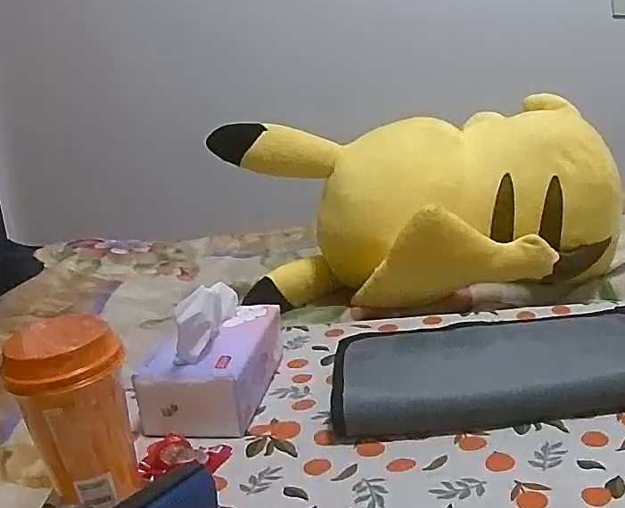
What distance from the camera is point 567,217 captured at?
0.757m

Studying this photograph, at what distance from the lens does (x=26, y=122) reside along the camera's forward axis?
6.379ft

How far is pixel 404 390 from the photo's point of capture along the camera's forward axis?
0.528 m

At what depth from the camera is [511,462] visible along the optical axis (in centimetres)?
43.7

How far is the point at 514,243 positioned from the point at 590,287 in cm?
15.0

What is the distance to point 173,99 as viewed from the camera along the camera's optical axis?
1.889 meters

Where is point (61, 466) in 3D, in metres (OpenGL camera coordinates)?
(-0.166, -0.130, -0.389)

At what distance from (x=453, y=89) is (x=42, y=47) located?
1252mm

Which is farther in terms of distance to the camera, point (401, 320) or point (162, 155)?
point (162, 155)

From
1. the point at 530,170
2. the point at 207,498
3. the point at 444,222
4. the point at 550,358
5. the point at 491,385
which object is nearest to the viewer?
the point at 207,498

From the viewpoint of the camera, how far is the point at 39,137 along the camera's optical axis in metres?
1.953

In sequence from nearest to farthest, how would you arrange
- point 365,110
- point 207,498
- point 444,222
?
point 207,498, point 444,222, point 365,110

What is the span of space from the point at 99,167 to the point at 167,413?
5.196 feet

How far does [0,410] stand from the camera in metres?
0.615

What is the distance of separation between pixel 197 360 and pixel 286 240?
24.25 inches

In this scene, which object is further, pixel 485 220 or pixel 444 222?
pixel 485 220

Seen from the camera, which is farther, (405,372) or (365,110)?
(365,110)

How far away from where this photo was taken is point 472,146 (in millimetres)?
818

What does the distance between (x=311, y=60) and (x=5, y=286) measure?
1169 mm

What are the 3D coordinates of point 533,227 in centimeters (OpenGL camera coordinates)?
(26.4, 3.4, -76.8)

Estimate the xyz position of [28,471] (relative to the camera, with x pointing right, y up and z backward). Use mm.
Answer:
(-255, -180, -523)

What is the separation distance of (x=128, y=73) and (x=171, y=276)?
108.1 centimetres

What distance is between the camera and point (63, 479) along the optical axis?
39.4 centimetres
